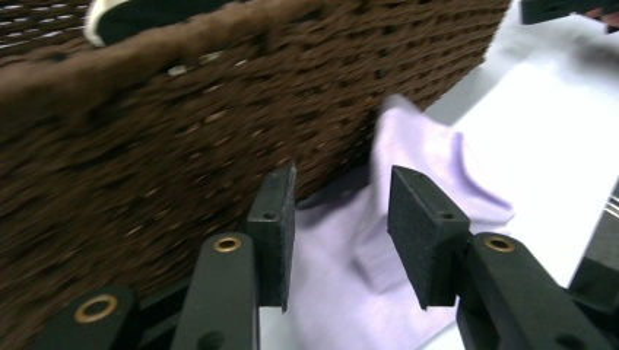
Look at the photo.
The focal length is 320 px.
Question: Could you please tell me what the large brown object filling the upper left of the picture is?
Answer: A woven basket.

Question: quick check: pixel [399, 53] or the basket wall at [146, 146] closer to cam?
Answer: the basket wall at [146, 146]

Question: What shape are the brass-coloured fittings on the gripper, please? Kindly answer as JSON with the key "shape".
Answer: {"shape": "round"}

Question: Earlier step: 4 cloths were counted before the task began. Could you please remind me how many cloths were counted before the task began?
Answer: 4 cloths.

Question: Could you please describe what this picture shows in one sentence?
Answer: A dark two-fingered gripper is held over a crumpled pale lilac cloth on a white surface, beside a brown woven basket.

